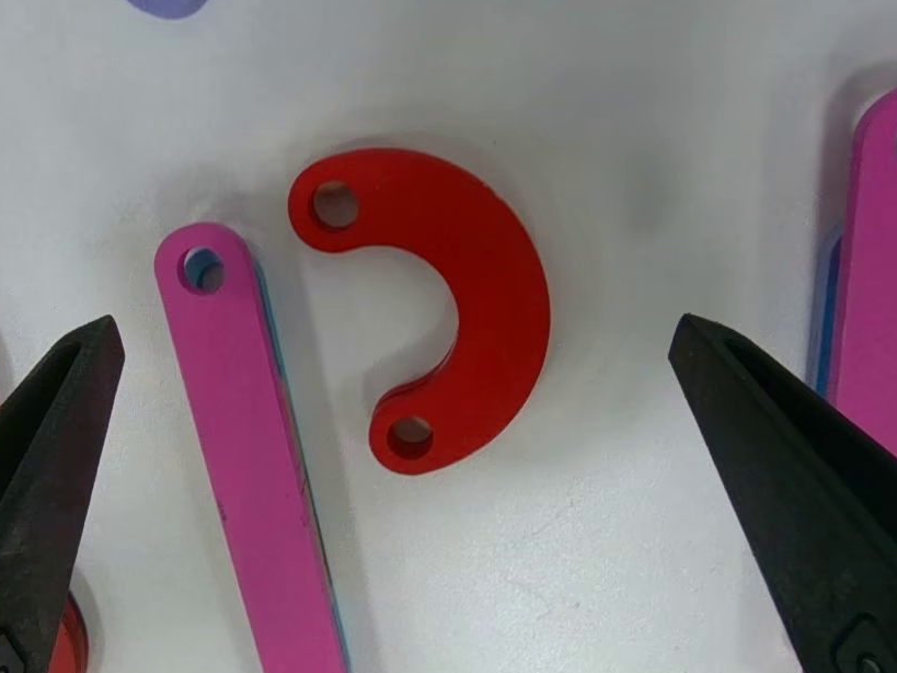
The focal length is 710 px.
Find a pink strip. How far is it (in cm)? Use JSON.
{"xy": [217, 320], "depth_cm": 14.4}
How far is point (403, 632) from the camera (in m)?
0.176
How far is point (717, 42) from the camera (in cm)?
12.7
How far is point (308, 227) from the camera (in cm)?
13.7
